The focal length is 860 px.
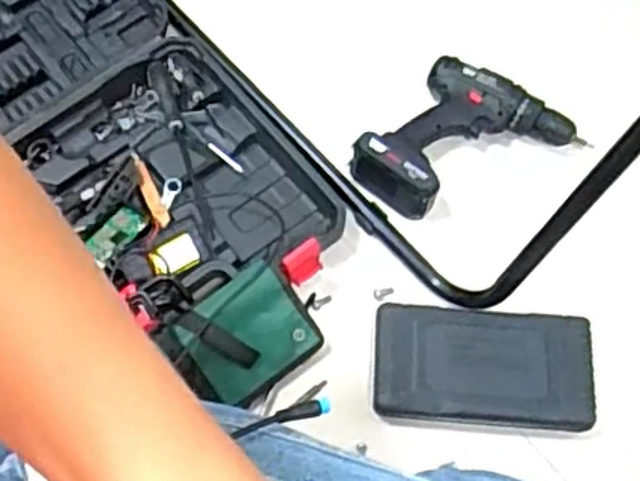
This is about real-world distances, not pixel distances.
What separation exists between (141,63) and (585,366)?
601 millimetres

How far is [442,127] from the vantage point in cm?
99.9

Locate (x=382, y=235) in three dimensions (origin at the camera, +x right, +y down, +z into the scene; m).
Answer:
(0.070, -0.006, 0.977)

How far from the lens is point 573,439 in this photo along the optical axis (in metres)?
0.91

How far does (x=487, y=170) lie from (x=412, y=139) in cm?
11.9

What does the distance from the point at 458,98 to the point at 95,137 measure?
426mm

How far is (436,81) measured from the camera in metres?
1.02

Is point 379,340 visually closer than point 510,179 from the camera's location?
Yes

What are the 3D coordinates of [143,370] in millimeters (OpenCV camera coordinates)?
(-47, 35, 229)

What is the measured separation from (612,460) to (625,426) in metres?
0.04

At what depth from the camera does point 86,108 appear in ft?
3.31

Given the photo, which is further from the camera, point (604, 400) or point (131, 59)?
point (131, 59)

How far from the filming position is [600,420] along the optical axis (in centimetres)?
92.1

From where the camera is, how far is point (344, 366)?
92.1 centimetres

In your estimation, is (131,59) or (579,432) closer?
(579,432)

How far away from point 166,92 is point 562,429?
1.896 feet

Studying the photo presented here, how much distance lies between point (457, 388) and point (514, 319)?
96 mm

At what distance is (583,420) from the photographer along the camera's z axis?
88.1cm

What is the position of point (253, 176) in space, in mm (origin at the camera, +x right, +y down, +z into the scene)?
(-78, -74, 998)

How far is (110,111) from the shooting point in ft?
3.33

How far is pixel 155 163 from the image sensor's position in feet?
3.27
